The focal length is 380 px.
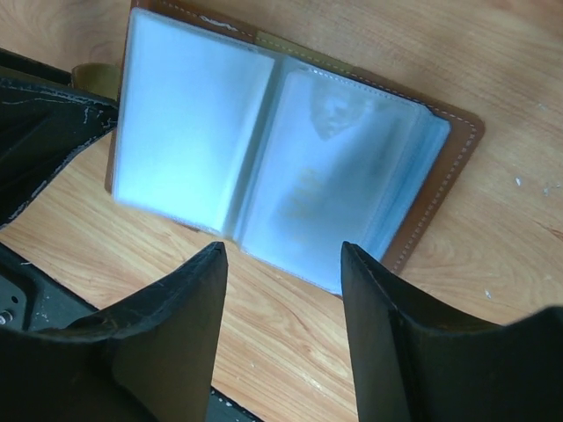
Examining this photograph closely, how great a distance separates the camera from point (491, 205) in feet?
0.52

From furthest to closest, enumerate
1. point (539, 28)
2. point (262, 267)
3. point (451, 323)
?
point (262, 267) > point (539, 28) > point (451, 323)

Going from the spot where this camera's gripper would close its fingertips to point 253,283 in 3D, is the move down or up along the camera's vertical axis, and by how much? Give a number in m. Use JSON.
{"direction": "down", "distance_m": 0.024}

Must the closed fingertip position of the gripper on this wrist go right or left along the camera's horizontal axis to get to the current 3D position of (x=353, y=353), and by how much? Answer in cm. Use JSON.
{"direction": "right", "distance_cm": 2.8}

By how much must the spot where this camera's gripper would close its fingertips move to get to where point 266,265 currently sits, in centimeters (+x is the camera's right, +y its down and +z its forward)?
(-0.2, 1.2, 5.6)

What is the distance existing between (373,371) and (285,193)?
9.3cm

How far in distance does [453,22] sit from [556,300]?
0.12 meters

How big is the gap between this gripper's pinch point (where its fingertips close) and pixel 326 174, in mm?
43

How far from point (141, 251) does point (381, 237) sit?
0.479 feet

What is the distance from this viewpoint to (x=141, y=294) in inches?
3.70

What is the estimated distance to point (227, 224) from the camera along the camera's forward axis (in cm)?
18.7

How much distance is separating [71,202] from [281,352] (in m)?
0.16

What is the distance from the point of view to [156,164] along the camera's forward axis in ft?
0.58

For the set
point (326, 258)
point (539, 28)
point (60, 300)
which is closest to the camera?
point (539, 28)

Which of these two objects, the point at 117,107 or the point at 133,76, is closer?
the point at 133,76

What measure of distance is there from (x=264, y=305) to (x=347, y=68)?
0.438 feet

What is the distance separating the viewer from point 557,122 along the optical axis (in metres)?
0.14

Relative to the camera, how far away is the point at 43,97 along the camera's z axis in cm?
14.5

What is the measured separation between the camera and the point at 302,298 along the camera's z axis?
0.21 meters

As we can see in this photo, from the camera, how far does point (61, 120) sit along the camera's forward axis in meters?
0.16

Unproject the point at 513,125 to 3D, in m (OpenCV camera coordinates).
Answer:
(0.090, -0.033, 0.145)

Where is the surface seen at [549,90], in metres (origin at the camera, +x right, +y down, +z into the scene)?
(0.099, -0.044, 0.137)

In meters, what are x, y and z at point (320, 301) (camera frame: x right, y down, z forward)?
(0.021, 0.049, 0.203)

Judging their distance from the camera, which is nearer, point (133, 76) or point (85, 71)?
point (133, 76)

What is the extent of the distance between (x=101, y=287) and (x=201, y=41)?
7.18 inches

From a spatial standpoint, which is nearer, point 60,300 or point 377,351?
point 377,351

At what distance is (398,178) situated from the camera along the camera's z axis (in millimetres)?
156
